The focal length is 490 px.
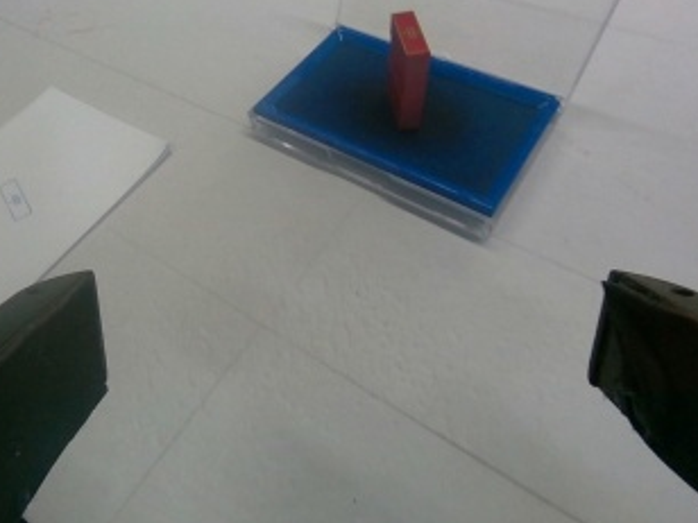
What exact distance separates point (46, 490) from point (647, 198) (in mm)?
283

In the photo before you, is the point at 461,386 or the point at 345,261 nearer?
the point at 461,386

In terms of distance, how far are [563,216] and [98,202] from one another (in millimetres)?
227

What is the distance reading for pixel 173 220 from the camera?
0.237 m

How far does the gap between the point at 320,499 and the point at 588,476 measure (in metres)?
0.093

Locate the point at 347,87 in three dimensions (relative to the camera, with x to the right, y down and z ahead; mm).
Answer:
(-1, -93, 263)

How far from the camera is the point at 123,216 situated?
238 millimetres

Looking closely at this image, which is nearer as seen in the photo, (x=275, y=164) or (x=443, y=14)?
(x=275, y=164)

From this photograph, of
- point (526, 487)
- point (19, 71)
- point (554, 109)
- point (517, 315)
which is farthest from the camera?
point (19, 71)

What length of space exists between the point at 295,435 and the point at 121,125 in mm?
202

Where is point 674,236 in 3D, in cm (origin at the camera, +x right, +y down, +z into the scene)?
(14.3, -1.1, 23.1)

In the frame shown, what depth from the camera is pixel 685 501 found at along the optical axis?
176mm

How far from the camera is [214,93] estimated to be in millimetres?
286

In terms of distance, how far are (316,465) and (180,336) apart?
0.078 m

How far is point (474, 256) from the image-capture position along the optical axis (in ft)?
0.739

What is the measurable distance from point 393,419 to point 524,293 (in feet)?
0.259

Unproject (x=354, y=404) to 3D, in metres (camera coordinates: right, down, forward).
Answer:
(0.002, 0.055, 0.190)

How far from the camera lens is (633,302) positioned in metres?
0.083

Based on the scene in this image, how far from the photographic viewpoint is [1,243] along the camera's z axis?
229 millimetres

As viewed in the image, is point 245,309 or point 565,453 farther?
point 245,309

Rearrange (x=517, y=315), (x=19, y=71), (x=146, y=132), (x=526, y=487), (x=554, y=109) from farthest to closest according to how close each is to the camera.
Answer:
(x=19, y=71), (x=146, y=132), (x=554, y=109), (x=517, y=315), (x=526, y=487)

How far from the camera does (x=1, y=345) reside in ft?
0.199

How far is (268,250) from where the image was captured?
0.227 meters
